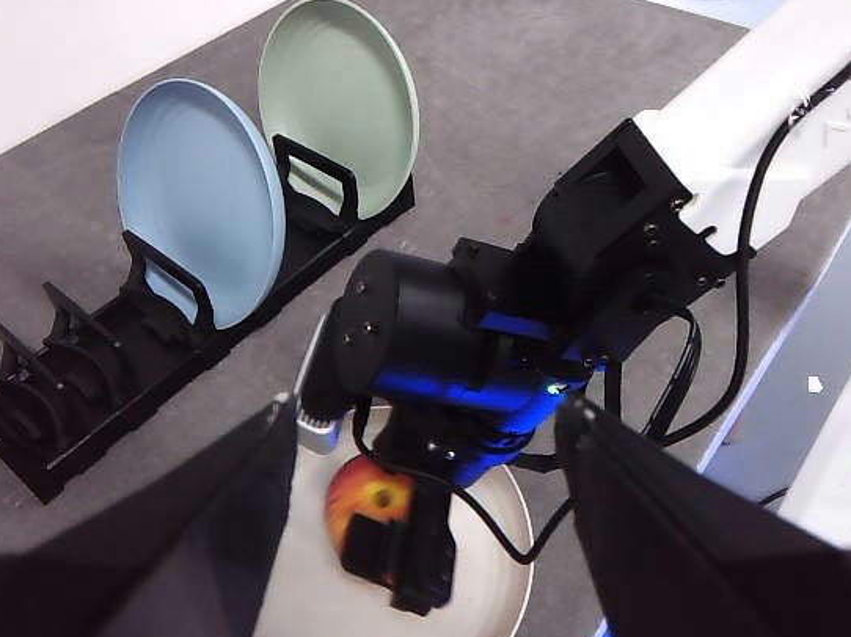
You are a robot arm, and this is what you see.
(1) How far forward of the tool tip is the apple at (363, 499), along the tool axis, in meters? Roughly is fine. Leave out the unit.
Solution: 0.27
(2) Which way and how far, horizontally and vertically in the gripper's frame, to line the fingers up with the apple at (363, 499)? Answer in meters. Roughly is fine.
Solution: 0.04 left, then 0.23 down
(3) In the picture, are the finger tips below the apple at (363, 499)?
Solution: no
